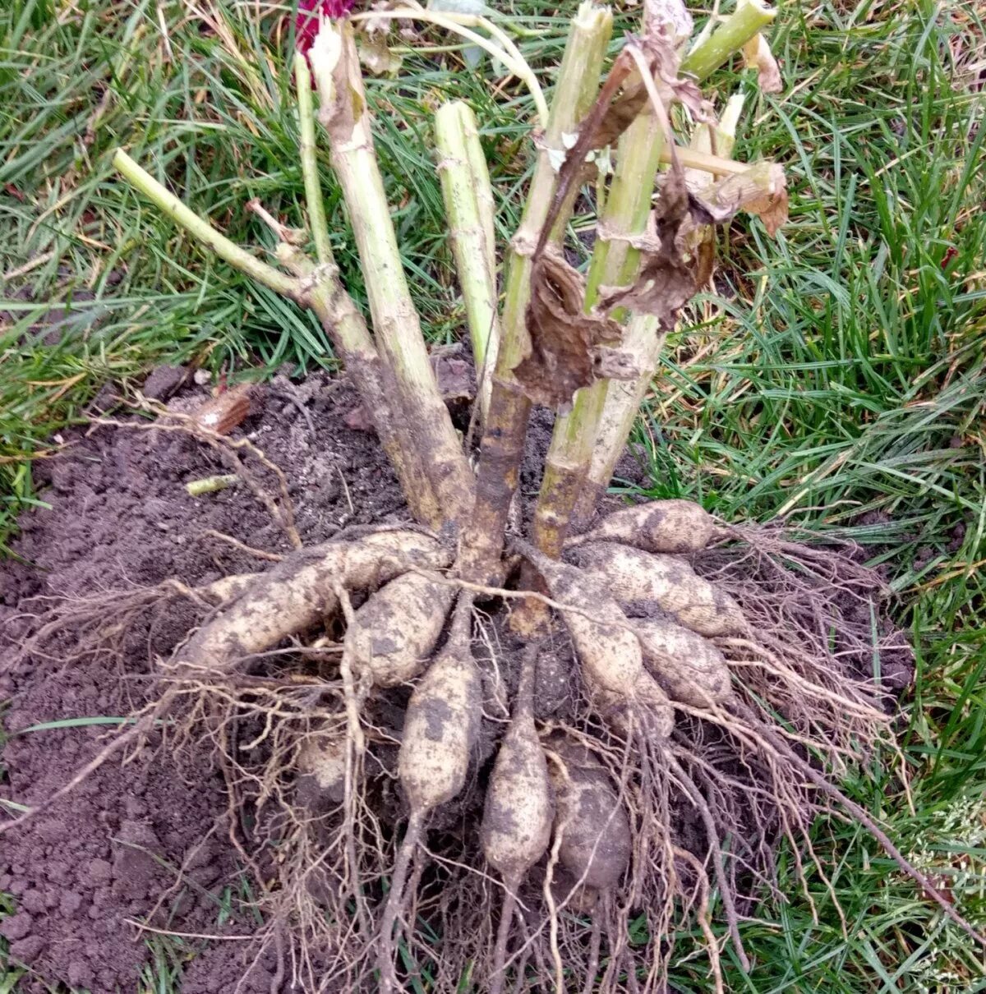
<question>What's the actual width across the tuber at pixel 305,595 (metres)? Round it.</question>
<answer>0.04 m</answer>
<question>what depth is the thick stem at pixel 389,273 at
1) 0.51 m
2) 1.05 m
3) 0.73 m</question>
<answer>3</answer>
